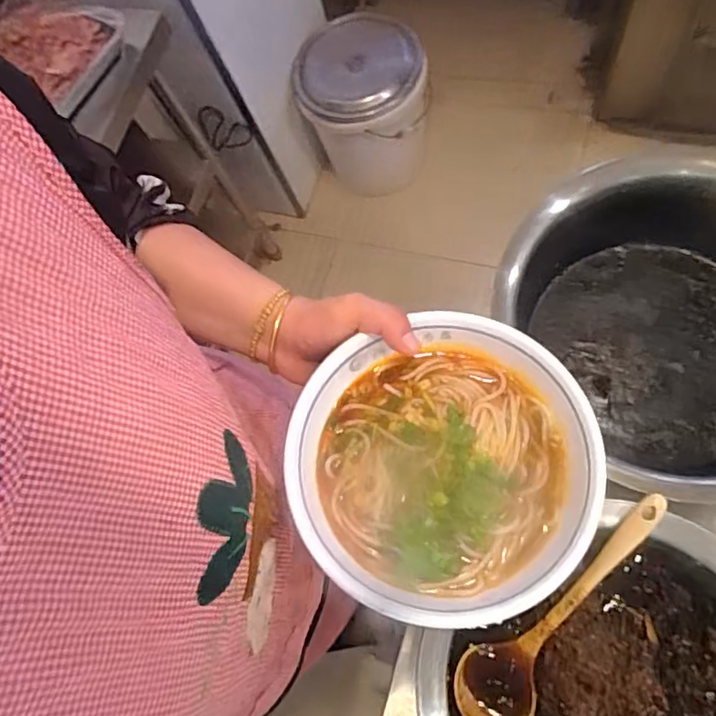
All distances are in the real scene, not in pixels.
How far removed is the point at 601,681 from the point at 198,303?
1.458 feet

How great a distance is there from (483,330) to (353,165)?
129.4cm

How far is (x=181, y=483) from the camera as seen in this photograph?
0.261 m

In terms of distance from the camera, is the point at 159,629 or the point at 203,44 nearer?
the point at 159,629

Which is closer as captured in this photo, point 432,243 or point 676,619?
point 676,619

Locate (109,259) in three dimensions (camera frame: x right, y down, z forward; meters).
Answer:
(-0.111, -0.044, 0.262)

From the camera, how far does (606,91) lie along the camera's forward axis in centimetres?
150.8

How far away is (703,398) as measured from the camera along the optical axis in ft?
1.887

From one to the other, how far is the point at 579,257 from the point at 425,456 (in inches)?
14.10

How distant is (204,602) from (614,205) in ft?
1.744

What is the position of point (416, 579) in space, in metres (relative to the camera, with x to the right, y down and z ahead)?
(0.037, 0.140, 0.370)

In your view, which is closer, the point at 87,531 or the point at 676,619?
the point at 87,531

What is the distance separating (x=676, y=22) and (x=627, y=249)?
40.07 inches

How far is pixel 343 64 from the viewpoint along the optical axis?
1.303 meters

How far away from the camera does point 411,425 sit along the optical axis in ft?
1.330

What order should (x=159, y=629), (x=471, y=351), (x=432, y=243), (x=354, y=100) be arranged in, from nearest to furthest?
(x=159, y=629)
(x=471, y=351)
(x=354, y=100)
(x=432, y=243)

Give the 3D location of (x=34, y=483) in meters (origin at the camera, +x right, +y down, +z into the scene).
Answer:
(-0.114, 0.044, 0.205)

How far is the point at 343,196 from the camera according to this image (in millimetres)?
1615

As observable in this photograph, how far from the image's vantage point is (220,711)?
30.4 centimetres

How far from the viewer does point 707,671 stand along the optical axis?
48.8 centimetres

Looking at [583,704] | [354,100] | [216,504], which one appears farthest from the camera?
[354,100]

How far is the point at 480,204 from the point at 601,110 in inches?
15.77

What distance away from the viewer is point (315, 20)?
4.282 feet
